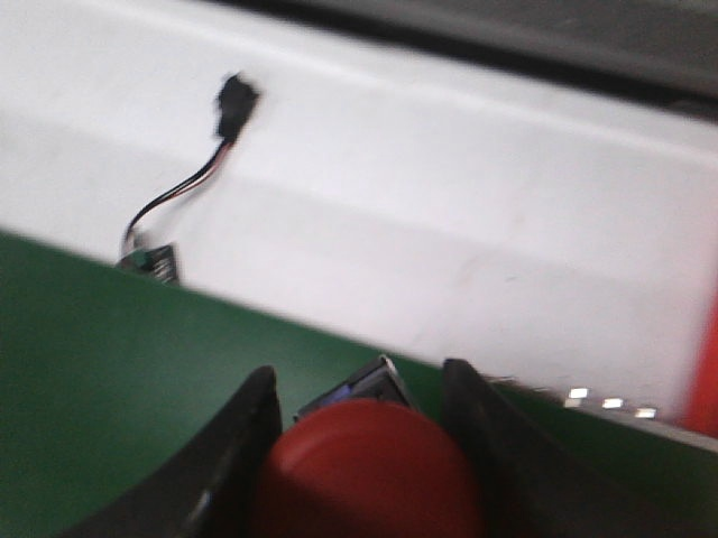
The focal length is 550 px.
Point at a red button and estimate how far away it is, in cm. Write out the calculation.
Position in the image: (370, 470)
Edges: (265, 467), (468, 467)
Size in pixels = 468 - 265 = 203 px
True size ≈ 3.2 cm
Depth = focal length · true size / size in pixels = 550 · 3.2 / 203 = 8.7 cm
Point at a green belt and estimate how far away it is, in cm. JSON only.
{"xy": [125, 393], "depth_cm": 25.8}
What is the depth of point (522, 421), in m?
0.09
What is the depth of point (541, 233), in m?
0.32
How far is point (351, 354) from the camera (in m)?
0.25
